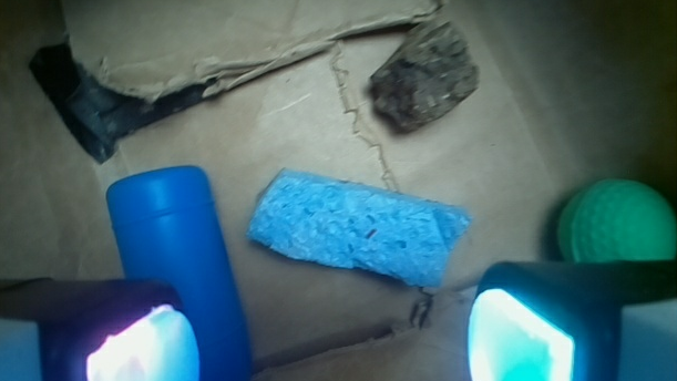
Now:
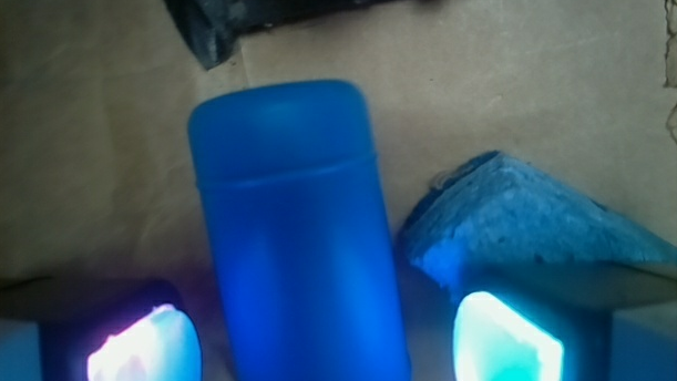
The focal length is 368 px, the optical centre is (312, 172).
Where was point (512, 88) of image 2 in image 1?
[267, 134]
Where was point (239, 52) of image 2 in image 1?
[118, 149]
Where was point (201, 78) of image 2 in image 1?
[98, 168]
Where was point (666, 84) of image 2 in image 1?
[346, 111]
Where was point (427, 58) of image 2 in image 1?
[220, 129]
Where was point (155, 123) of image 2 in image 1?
[74, 198]
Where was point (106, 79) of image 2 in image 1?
[42, 178]
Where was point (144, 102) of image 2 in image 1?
[66, 187]
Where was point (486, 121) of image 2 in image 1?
[259, 154]
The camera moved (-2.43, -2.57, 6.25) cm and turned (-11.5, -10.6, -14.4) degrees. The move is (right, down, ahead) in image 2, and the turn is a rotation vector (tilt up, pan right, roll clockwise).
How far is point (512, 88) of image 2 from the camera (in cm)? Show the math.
Same point in image 1: (267, 134)
Lens distortion: small
Without the rotation = (267, 134) rotated by (11.5, 10.6, 14.4) degrees = (355, 56)
Disparity in x = 355 − 512 = -157 px
Pixels from centre = 355 − 312 = 43 px
Depth = (focal length × move right − pixels from centre × move ahead) / disparity = (368 × (-2.43) − 43 × 6.25) / (-157) = (-894.24 − 268.75) / (-157) = -1162.99 / (-157) = 7.4 cm
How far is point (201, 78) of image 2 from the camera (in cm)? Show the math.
Same point in image 1: (98, 168)
Lens distortion: small
Without the rotation = (98, 168) rotated by (11.5, 10.6, 14.4) degrees = (191, 54)
Disparity in y = 54 − 78 = -24 px
Pixels from centre = 54 − 172 = -118 px
Depth = (focal length × move down − pixels from centre × move ahead) / disparity = (368 × (-2.57) − (-118) × 6.25) / (-24) = (-945.76 − (-737.5)) / (-24) = -208.26 / (-24) = 8.7 cm
